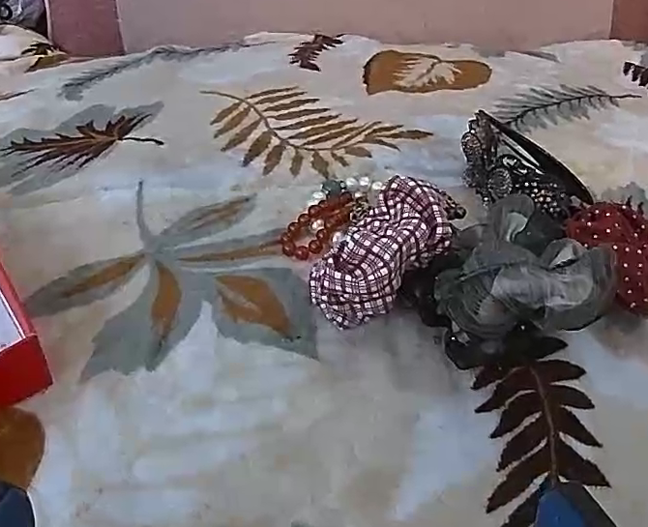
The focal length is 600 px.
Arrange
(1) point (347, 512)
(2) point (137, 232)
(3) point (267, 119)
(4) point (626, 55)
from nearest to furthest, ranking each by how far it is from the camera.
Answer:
(1) point (347, 512)
(2) point (137, 232)
(3) point (267, 119)
(4) point (626, 55)

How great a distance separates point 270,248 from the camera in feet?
1.080

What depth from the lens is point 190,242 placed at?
329 millimetres

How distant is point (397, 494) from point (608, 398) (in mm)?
115

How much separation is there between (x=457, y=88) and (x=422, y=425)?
0.381 m

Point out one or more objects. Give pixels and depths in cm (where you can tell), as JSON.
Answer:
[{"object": "checked scrunchie", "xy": [379, 257], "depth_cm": 23.7}, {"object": "red dotted scrunchie", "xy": [631, 252], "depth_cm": 28.0}, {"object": "red bead bracelet", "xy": [316, 233]}, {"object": "grey scrunchie", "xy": [524, 281], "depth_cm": 23.2}, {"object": "leaf-print blanket", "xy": [253, 489], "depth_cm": 20.6}]

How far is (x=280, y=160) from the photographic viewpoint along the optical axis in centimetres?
40.7

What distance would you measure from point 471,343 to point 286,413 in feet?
0.291

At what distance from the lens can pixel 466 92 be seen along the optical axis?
0.520m

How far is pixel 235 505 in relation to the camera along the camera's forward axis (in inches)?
7.88

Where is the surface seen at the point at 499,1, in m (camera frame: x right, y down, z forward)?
(0.219, -0.326, 0.665)

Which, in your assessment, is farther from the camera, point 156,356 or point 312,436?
point 156,356

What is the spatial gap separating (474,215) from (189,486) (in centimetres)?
24.5

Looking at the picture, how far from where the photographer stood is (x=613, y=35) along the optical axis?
69.5 centimetres

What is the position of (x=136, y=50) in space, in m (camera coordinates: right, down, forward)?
(-0.218, -0.256, 0.651)

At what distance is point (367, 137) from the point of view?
42.0cm

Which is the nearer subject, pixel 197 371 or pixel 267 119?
pixel 197 371

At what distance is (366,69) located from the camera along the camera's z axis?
0.540 m
